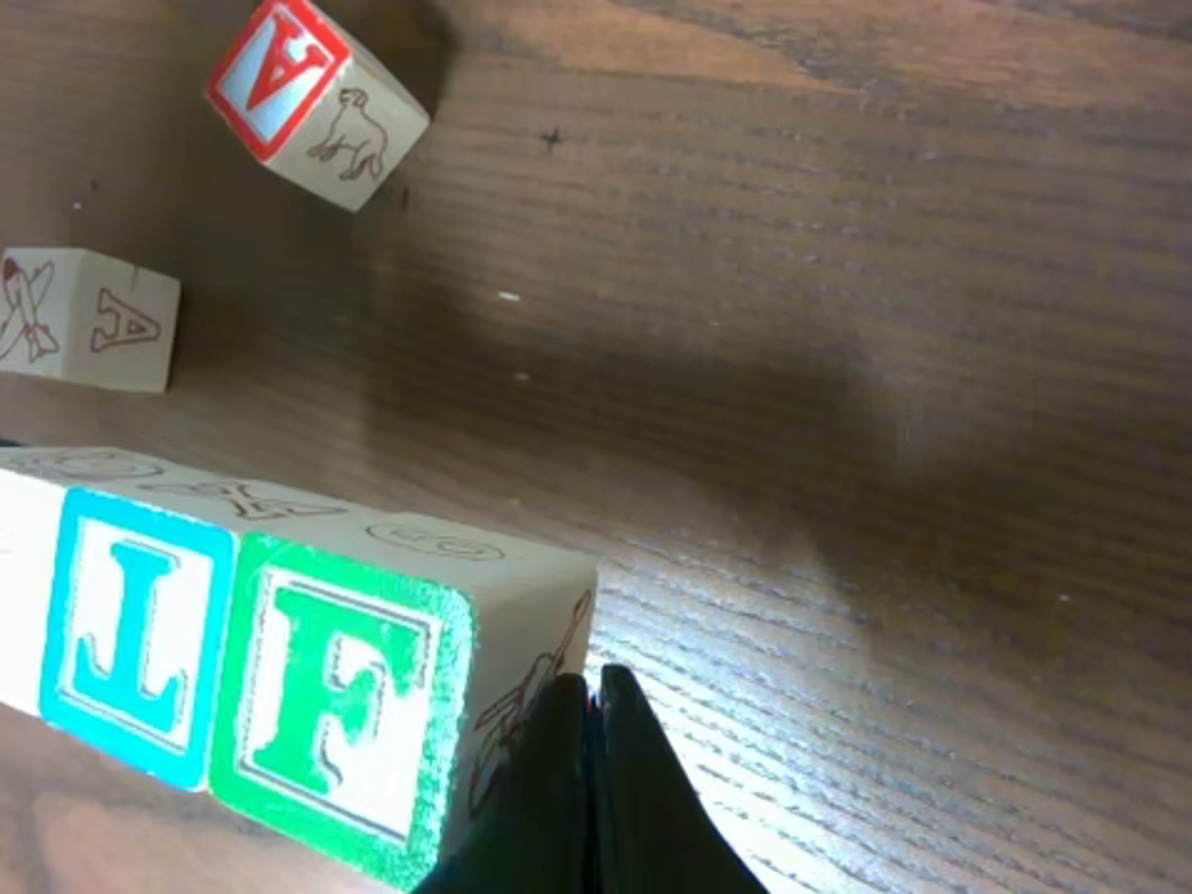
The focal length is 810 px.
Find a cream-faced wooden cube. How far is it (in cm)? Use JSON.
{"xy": [88, 309], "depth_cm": 18.6}
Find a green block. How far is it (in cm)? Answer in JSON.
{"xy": [353, 634], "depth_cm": 7.8}
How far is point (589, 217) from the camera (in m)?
0.167
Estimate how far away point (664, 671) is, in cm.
15.2
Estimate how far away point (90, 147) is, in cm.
23.0
